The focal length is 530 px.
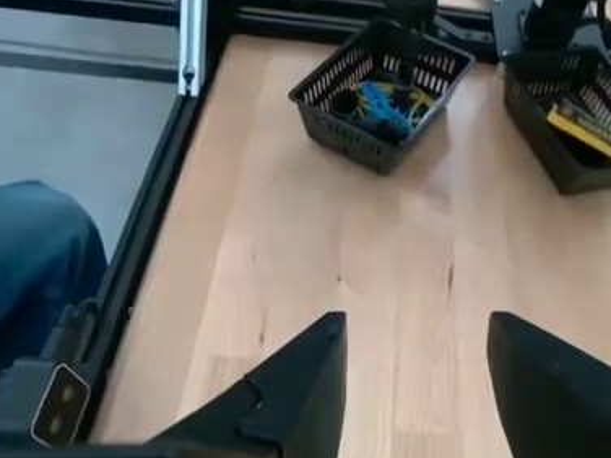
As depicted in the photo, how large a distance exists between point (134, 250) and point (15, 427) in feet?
0.53

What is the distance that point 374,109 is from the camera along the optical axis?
488mm

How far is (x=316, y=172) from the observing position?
1.564 feet

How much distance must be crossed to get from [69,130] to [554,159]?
60.51 inches

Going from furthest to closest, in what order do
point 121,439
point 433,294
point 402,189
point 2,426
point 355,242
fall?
point 402,189 > point 355,242 > point 433,294 > point 121,439 > point 2,426

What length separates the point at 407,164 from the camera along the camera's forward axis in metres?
0.48

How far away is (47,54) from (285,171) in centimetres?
171.7

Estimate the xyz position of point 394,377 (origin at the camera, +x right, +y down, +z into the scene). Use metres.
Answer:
(0.062, 0.104, 0.362)

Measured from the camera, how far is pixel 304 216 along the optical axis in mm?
448

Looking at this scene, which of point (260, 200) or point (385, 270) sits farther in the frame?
point (260, 200)

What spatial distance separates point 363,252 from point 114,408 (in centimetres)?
20.7

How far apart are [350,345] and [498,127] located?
11.05 inches

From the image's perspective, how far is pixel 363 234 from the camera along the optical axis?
43.5cm

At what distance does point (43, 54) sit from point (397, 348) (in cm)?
189.4

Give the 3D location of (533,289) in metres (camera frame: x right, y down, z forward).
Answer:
(0.183, 0.049, 0.402)

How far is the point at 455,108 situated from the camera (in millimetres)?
531

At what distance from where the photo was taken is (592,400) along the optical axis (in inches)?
2.49

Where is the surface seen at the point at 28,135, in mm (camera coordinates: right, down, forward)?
(-793, -269, 1654)

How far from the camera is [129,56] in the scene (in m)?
1.89

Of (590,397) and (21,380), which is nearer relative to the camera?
(590,397)

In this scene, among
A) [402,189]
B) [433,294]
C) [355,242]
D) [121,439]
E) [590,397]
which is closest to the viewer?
[590,397]

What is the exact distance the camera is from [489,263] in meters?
0.42

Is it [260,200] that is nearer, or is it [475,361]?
[475,361]
